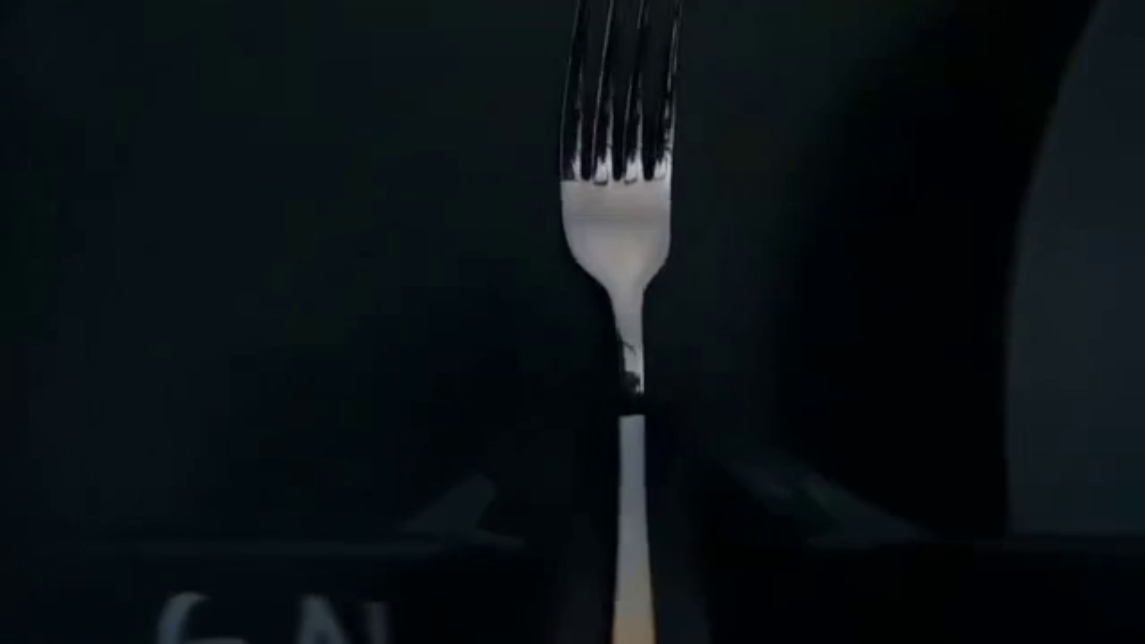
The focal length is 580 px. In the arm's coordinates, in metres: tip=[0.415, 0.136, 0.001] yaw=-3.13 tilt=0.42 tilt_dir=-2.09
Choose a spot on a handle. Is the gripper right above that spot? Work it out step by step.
Handle: pixel (634, 501)
Spot straight below the gripper: (630, 428)
Offset right in the picture ≈ -0.001 m
Offset up in the picture ≈ -0.011 m
Picture right, in the arm's axes = (cos(yaw), sin(yaw)) = (cos(-3.13), sin(-3.13)) = (-1.000, -0.012)
Picture up, in the arm's axes = (-sin(yaw), cos(yaw)) = (0.012, -1.000)
Move = offset right × picture right + offset up × picture up = -0.001 × (-1.000, -0.012) + (-0.011) × (0.012, -1.000) = (0.001, 0.011) m
New position = tip + move = (0.415, 0.136) + (0.001, 0.011) = (0.416, 0.147) m
Distance to move = √(0.001² + 0.011²) = 0.011 m
Lined up (within 0.02 m)? 0.011 < 0.02, so yes
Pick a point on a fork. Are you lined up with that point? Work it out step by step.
Fork: pixel (616, 213)
Spot straight below the gripper: (630, 428)
Offset right in the picture ≈ -0.005 m
Offset up in the picture ≈ 0.039 m
Picture right, in the arm's axes = (cos(yaw), sin(yaw)) = (cos(-3.13), sin(-3.13)) = (-1.000, -0.012)
Picture up, in the arm's axes = (-sin(yaw), cos(yaw)) = (0.012, -1.000)
Move = offset right × picture right + offset up × picture up = -0.005 × (-1.000, -0.012) + 0.039 × (0.012, -1.000) = (0.005, -0.039) m
New position = tip + move = (0.415, 0.136) + (0.005, -0.039) = (0.420, 0.097) m
Distance to move = √(0.005² + (-0.039)²) = 0.039 m
Lined up (within 0.02 m)? 0.039 ≥ 0.02, so no
